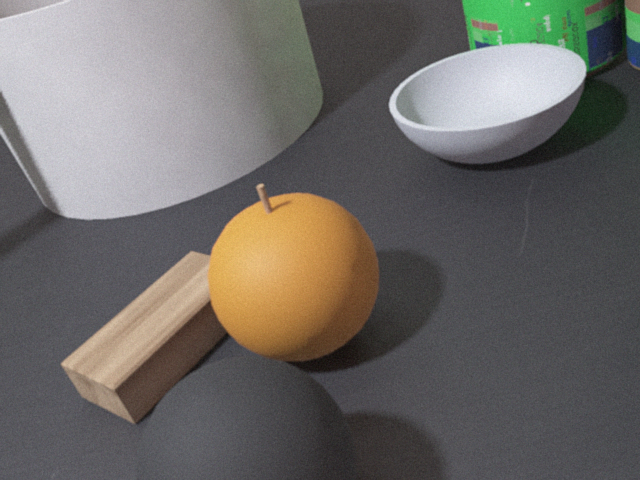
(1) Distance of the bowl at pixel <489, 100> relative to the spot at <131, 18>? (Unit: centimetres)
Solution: About 18 centimetres
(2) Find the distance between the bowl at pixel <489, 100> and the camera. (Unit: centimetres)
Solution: About 37 centimetres
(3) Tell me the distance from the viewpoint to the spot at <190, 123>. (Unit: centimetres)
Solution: About 37 centimetres
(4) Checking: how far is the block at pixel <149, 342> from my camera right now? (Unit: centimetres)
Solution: About 26 centimetres
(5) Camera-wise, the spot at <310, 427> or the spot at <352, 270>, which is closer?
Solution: The spot at <310, 427>
